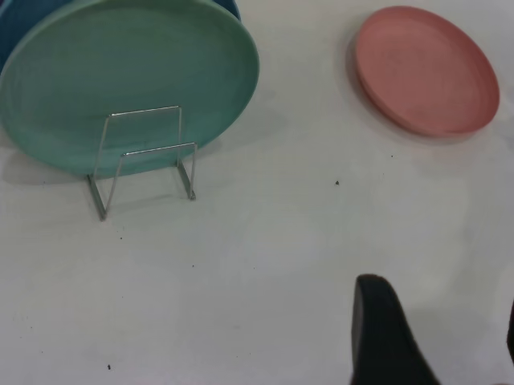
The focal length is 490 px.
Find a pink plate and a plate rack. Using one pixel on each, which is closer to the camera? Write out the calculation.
Pink plate: at (426, 67), depth ≈ 63.3 cm
Plate rack: at (156, 150), depth ≈ 45.4 cm
Depths: 45.4 < 63.3
Answer: plate rack
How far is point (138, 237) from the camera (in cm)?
44.0
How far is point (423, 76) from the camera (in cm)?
62.4
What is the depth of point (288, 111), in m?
0.55
